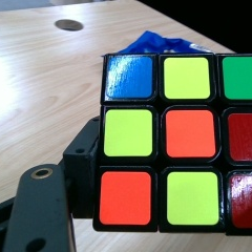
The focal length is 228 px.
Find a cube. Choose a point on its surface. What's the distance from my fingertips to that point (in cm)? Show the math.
Where the fingertips would meet: pixel (178, 139), depth ≈ 11.2 cm
Cube: pixel (189, 142), depth ≈ 7.5 cm
Forward = object depth − fingertip depth = 7.5 − 11.2 = -3.7 cm
Right of the fingertips ≈ 0.0 cm
Down from the fingertips ≈ -0.1 cm
Distance = √(forward² + right² + down²) = √((-3.7)² + 0.0² + (-0.1)²) = 3.7 cm
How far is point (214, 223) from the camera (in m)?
0.071
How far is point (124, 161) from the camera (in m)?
0.076
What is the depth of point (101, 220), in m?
0.073
